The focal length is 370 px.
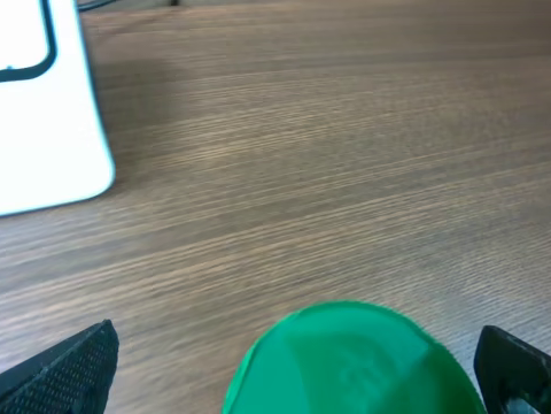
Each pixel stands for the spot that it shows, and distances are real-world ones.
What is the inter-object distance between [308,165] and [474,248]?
0.116 meters

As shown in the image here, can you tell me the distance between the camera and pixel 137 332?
17.7 cm

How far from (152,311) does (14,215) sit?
3.77 inches

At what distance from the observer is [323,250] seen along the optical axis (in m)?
0.210

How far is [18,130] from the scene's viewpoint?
16.8 centimetres

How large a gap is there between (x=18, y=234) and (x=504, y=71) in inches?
15.83

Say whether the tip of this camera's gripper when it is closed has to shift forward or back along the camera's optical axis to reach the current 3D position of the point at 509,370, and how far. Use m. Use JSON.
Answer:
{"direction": "back", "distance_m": 0.017}

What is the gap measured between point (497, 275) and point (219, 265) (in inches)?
6.30

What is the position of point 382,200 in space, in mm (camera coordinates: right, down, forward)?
(69, -4, 235)

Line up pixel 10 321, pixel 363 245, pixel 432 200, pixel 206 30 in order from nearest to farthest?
pixel 10 321 → pixel 363 245 → pixel 432 200 → pixel 206 30

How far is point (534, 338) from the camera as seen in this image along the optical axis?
0.622 ft

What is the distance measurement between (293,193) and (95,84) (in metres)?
0.166

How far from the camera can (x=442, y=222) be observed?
0.229m

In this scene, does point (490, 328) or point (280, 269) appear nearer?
point (490, 328)

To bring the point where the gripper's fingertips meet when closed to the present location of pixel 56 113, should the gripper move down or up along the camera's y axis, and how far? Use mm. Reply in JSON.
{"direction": "up", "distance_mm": 77}

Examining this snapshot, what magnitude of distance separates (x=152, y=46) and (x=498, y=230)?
0.291 m

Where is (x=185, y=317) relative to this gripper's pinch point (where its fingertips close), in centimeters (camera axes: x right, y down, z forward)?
(-4.8, 1.9, 8.7)

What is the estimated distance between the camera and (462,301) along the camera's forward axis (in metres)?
0.199

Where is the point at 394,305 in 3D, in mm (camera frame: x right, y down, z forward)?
(63, 52, 195)

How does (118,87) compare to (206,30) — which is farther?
(206,30)

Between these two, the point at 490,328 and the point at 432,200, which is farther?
the point at 432,200

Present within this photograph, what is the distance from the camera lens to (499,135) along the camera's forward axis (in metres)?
0.284

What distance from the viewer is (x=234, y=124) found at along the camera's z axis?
0.262 meters

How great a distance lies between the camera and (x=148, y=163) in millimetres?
235

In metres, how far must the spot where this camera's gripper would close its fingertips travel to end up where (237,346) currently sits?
0.090

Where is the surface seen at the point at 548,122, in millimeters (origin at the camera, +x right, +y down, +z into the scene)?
(231, -71, 299)

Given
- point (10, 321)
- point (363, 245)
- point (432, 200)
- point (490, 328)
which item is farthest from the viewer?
point (432, 200)
